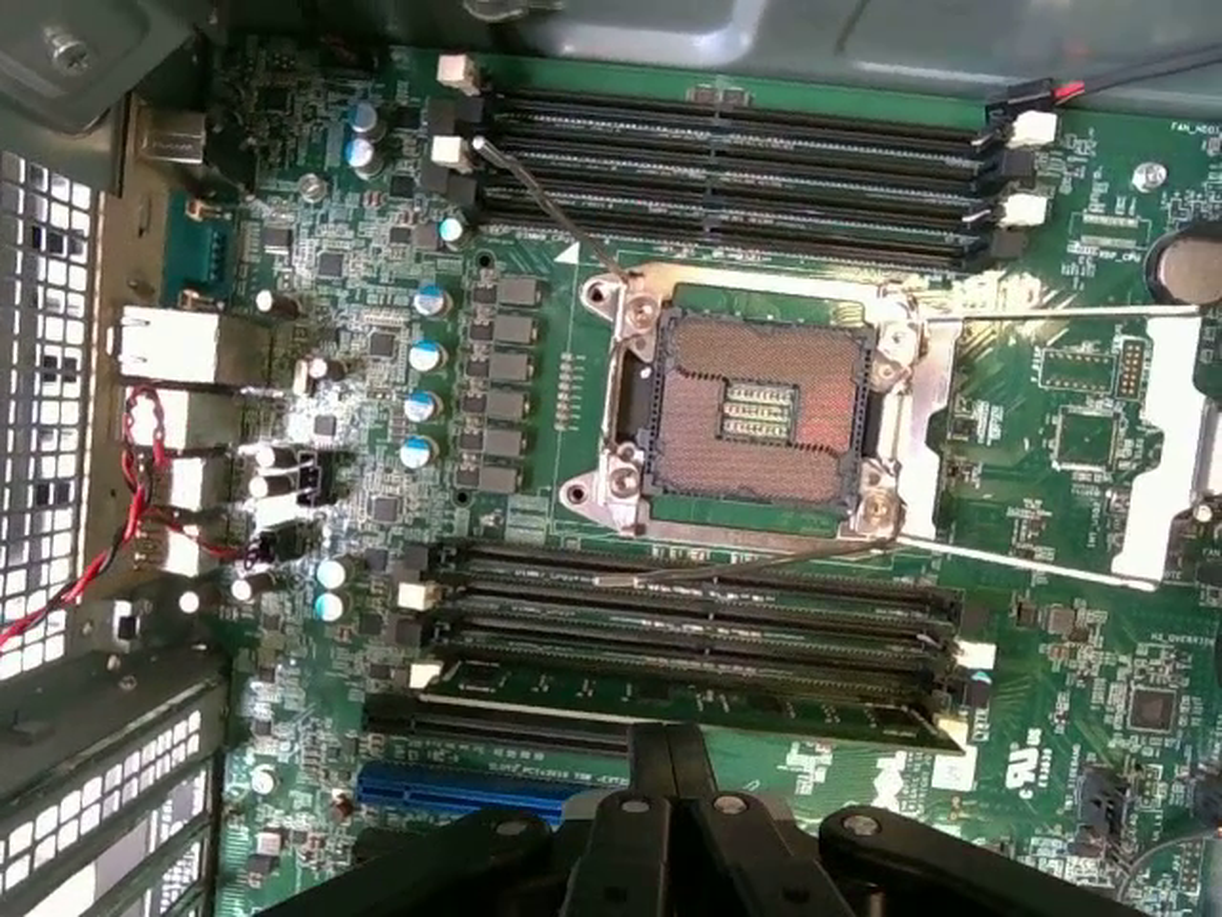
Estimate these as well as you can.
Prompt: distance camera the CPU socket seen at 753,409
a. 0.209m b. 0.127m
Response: a.

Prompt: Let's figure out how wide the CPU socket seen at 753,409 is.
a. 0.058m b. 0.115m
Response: a.

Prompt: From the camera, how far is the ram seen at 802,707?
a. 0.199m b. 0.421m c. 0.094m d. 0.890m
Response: a.

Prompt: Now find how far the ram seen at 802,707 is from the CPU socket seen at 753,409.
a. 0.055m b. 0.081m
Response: b.

